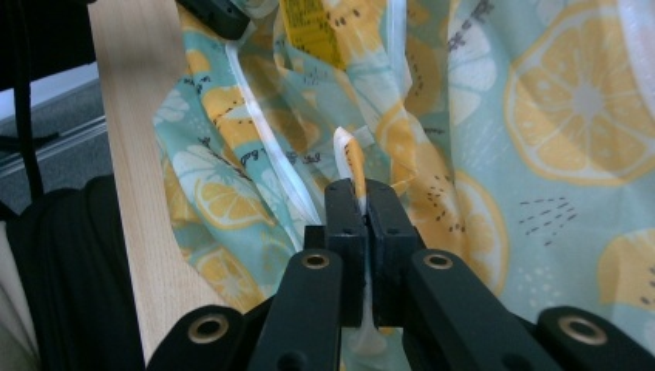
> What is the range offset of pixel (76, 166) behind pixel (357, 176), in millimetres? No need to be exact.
967 millimetres
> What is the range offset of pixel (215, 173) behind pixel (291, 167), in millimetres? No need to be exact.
21 millimetres
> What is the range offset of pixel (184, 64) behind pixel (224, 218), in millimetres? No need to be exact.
128 millimetres
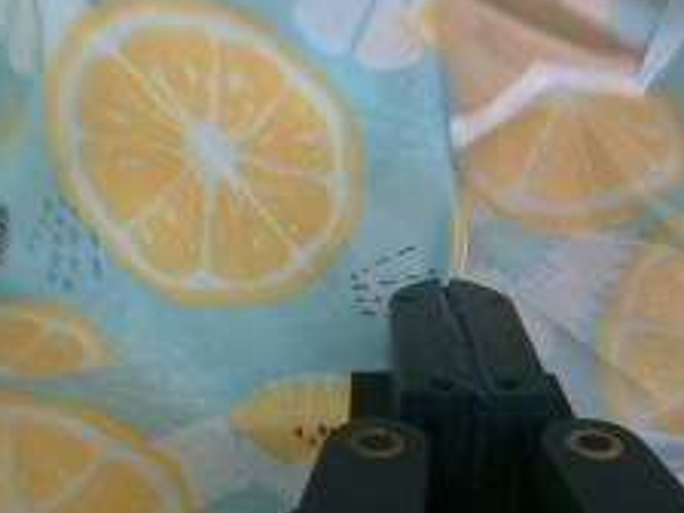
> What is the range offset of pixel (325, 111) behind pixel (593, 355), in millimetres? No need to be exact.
24 millimetres
